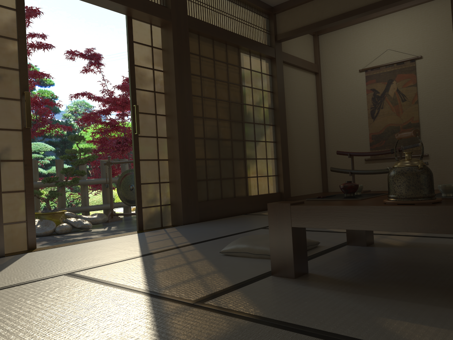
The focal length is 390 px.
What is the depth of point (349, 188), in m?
2.059
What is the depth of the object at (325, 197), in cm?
219.7
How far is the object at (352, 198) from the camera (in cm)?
215.3
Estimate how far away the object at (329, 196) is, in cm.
218.5
